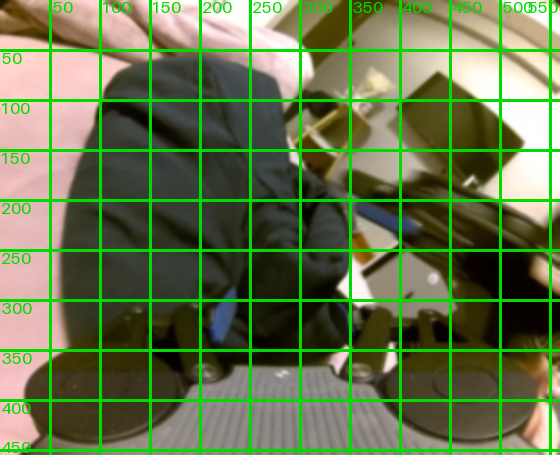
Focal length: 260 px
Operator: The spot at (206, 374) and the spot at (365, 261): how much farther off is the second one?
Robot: 73.4 inches
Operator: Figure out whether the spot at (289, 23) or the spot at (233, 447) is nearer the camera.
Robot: the spot at (233, 447)
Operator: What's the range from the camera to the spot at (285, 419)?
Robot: 1.8 inches
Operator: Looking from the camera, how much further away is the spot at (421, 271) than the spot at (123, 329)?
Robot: 45.6 inches
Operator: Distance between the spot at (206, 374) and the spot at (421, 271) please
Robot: 55.9 inches
